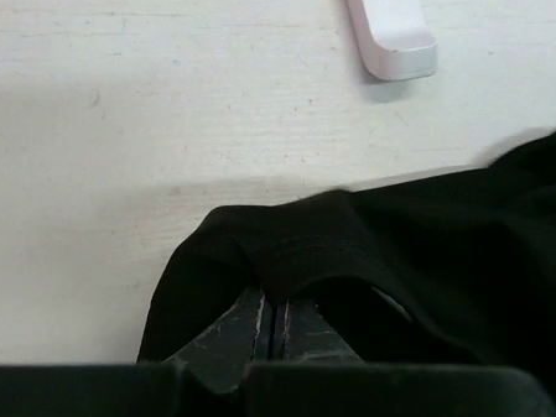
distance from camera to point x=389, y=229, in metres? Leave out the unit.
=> 0.215
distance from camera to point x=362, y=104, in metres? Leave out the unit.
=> 0.244
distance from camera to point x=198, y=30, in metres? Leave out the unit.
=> 0.234
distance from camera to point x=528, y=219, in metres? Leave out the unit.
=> 0.219
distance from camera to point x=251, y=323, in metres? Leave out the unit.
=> 0.100
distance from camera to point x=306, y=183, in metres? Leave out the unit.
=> 0.230
